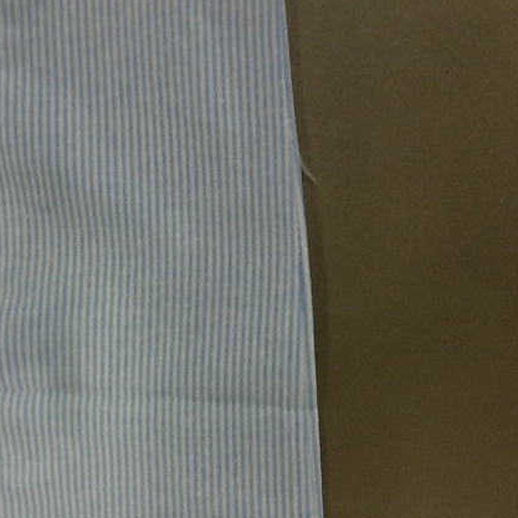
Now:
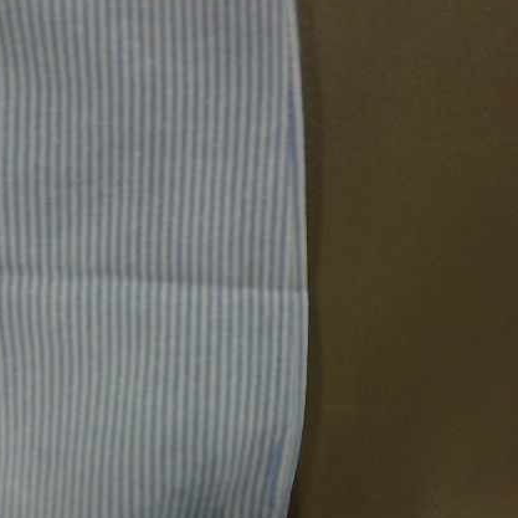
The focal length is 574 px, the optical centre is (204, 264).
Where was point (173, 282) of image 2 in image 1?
[212, 400]
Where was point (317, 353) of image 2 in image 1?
[327, 458]
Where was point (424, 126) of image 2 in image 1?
[405, 282]
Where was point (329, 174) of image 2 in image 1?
[333, 318]
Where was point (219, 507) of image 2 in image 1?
out of view
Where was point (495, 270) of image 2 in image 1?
[467, 393]
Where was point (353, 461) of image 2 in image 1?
out of view
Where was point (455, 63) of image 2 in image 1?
[427, 236]
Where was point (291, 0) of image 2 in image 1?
[301, 191]
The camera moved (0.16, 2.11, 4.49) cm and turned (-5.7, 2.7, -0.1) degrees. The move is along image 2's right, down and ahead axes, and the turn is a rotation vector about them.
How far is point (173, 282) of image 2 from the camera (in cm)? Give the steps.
Same point in image 1: (212, 400)
Lens distortion: small
Without the rotation = (212, 400) rotated by (5.7, -2.7, 0.1) degrees = (185, 341)
Shift in y = 341 − 282 = 59 px
Pixels from centre = 341 − 264 = 77 px
Depth = (focal length × move down − pixels from centre × move ahead) / shift = (574 × 2.11 − 77 × 4.49) / 59 = (1211.14 − 345.73) / 59 = 865.41 / 59 = 14.7 cm
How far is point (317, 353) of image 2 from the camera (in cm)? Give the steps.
Same point in image 1: (327, 458)
Lens distortion: small
Without the rotation = (327, 458) rotated by (5.7, -2.7, 0.1) degrees = (296, 395)
Shift in y = 395 − 353 = 42 px
Pixels from centre = 395 − 264 = 131 px
Depth = (focal length × move down − pixels from centre × move ahead) / shift = (574 × 2.11 − 131 × 4.49) / 42 = (1211.14 − 588.19) / 42 = 622.95 / 42 = 14.8 cm
